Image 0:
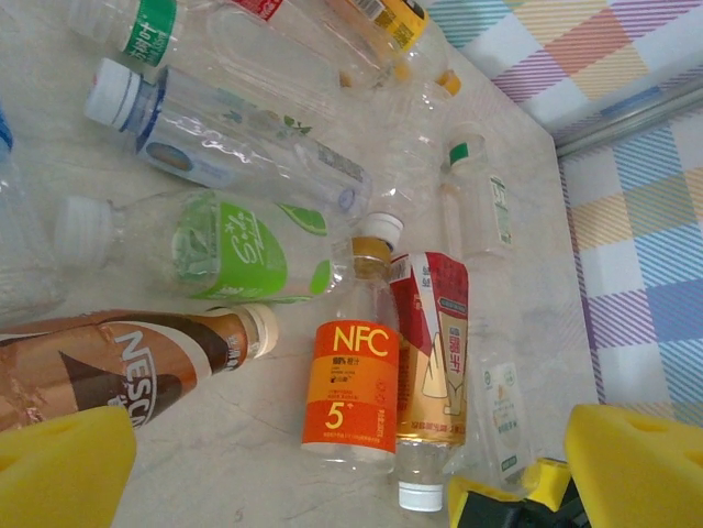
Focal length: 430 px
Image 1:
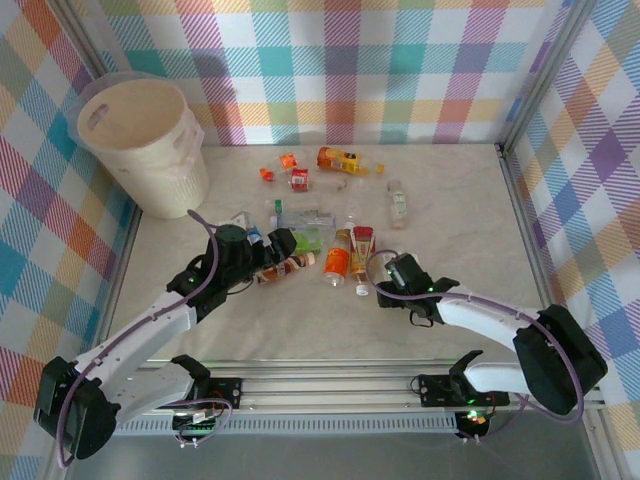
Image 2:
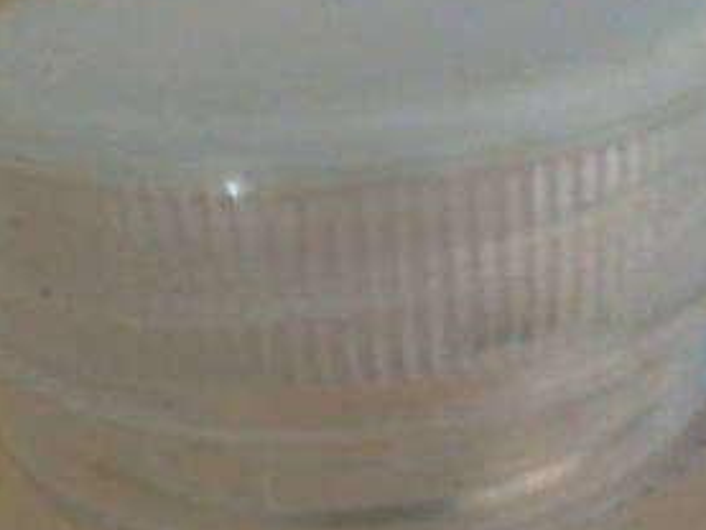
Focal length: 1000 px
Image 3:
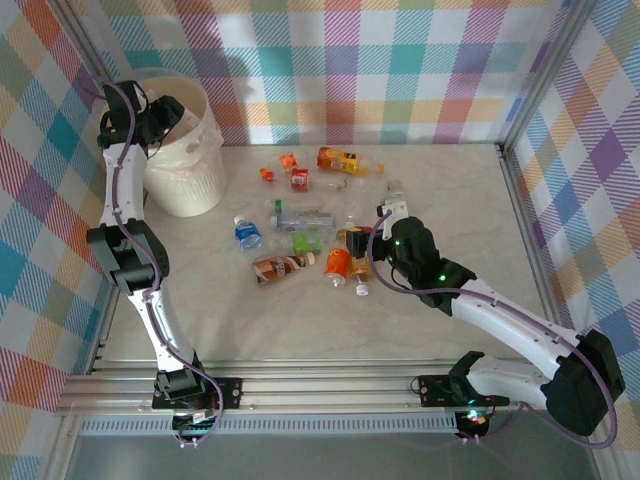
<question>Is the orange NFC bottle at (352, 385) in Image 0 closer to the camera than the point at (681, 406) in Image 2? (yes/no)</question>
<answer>No.</answer>
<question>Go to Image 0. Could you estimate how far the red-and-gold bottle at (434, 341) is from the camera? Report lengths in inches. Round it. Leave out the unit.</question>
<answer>12</answer>
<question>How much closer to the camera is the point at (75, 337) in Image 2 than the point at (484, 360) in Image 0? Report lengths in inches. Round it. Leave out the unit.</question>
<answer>10</answer>
